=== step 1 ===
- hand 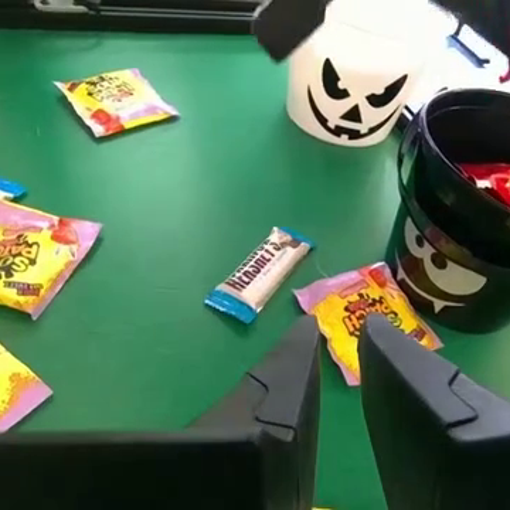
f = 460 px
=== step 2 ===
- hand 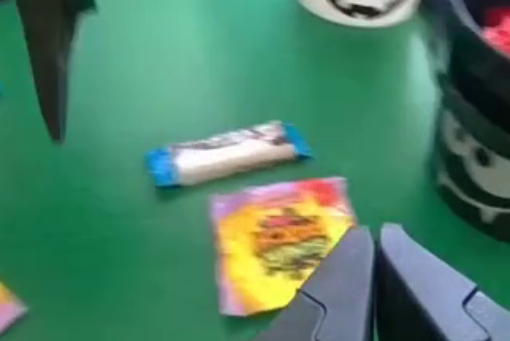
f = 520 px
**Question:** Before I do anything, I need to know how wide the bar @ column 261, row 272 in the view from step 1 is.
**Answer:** 30 millimetres

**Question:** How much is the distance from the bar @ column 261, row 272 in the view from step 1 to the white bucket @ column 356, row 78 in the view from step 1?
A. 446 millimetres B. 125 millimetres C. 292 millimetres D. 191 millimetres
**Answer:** D. 191 millimetres

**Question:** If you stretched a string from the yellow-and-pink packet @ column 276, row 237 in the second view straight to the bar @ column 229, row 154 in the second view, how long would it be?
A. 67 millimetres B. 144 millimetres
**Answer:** A. 67 millimetres

